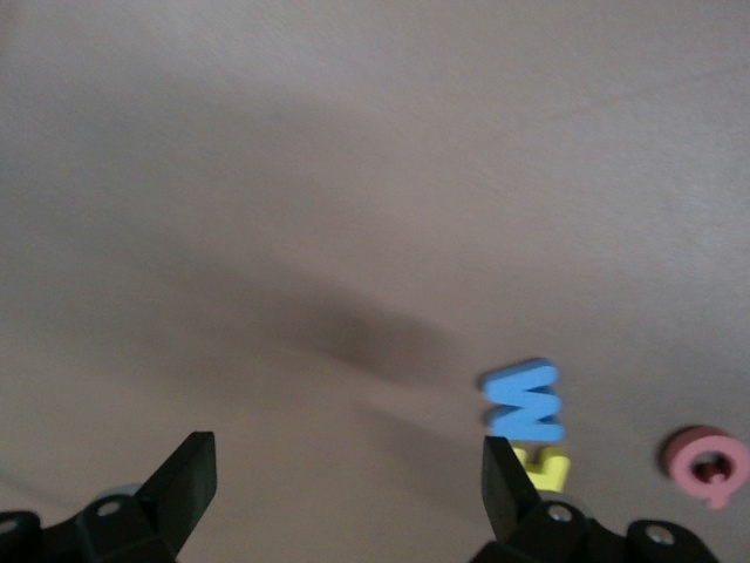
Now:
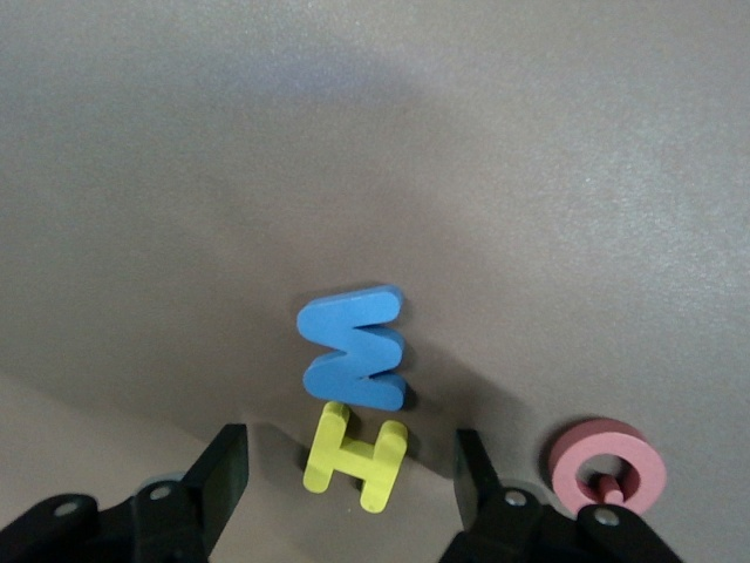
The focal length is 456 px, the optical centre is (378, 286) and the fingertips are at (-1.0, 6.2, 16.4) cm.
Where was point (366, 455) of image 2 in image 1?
[537, 472]
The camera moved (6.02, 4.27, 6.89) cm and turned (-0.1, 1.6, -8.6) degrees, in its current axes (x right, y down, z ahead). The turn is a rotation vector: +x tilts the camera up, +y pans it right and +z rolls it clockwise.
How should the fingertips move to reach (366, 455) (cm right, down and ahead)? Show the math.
In image 1: (537, 472)
Lens distortion: small
With the camera's turn undone = (537, 472) rotated by (0.1, -1.6, 8.6) degrees = (494, 490)
Shift in x = 494 - 366 = 128 px
Pixels from centre = 494 - 378 = 116 px
Depth = (focal length * move right - pixels from centre * move ahead) / shift = (456 * 6.02 - 116 * 6.89) / 128 = (2745.12 - 799.24) / 128 = 1945.88 / 128 = 15.2 cm
Right of the camera = (x - centre x) * depth / focal length = (366 - 378) * 15.2 / 456 = -0.4 cm
Down from the camera = (y - centre y) * depth / focal length = (455 - 286) * 15.2 / 456 = 5.6 cm
From the fingertips = (right, down, depth) - fingertips = (-0.4, 5.6, 15.2) - (-1.0, 6.2, 16.4) = (0.6, -0.6, -1.2) cm
Would the fingertips close on that exact spot? yes
